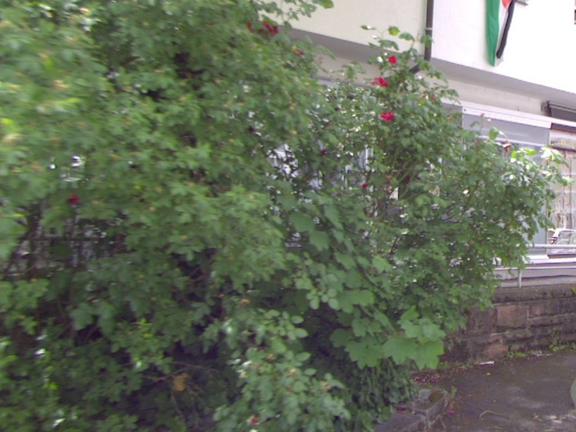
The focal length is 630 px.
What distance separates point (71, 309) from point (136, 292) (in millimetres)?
287

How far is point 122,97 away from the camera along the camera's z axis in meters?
2.45

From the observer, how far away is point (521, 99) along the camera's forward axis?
37.9ft

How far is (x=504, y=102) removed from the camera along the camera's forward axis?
1130 centimetres

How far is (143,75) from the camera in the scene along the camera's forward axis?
2.42 metres

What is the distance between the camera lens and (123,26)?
2.52 meters

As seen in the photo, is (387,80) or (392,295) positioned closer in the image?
(392,295)

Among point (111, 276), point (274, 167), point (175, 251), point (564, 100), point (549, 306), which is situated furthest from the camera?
point (564, 100)

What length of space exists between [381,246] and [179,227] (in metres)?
1.53

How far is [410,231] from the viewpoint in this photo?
3.59 meters

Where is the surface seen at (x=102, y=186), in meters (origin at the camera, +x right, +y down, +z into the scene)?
(-0.60, -0.09, 2.24)

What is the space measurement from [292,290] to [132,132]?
3.55 ft

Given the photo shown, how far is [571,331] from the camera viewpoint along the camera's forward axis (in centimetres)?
642

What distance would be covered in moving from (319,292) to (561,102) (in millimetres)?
10870

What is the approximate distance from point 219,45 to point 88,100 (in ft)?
1.72

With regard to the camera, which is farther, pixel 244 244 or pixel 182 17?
pixel 244 244

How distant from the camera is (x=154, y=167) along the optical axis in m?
2.28

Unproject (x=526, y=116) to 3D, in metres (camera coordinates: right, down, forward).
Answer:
(4.38, -1.78, 11.13)

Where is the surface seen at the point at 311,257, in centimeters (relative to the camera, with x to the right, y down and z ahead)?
(13, 21, 337)

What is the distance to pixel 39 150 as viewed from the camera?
1.96 meters

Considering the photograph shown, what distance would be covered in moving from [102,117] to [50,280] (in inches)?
28.6

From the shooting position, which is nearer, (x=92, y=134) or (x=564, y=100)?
(x=92, y=134)

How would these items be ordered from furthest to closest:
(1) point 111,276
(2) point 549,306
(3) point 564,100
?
(3) point 564,100, (2) point 549,306, (1) point 111,276
